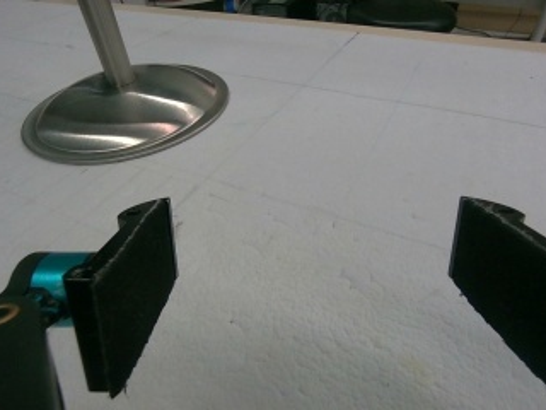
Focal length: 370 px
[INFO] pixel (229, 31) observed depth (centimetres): 39.2
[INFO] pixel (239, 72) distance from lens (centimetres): 30.9
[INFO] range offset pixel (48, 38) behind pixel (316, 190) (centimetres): 23.0
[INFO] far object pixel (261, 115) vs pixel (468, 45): pixel (468, 45)
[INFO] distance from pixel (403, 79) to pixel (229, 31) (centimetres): 20.4
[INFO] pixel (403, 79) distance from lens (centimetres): 27.9
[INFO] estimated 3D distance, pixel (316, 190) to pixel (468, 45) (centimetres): 23.6
